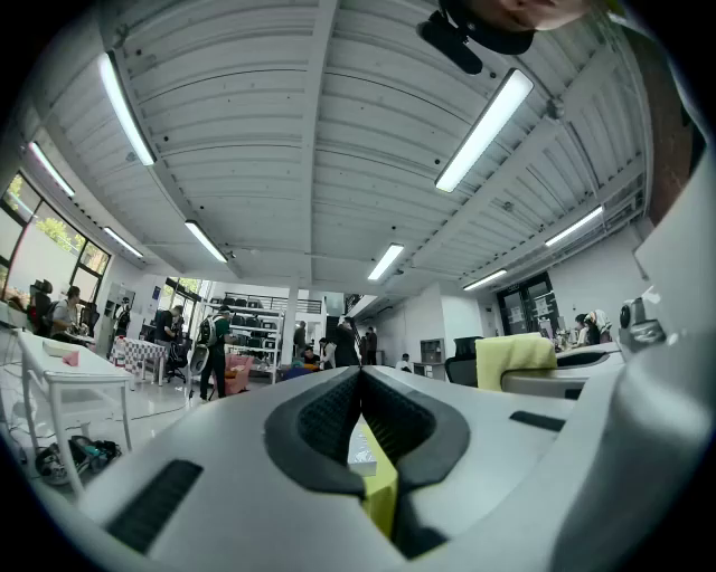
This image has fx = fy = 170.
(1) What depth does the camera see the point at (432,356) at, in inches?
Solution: 152.9 inches
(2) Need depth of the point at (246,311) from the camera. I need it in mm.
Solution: 3450 millimetres
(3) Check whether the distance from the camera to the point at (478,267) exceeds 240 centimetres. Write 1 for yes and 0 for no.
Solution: 1
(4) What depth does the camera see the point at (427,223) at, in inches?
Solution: 93.3 inches
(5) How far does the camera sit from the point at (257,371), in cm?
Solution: 294.2 centimetres
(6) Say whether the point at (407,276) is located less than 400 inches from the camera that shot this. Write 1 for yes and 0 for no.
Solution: 1
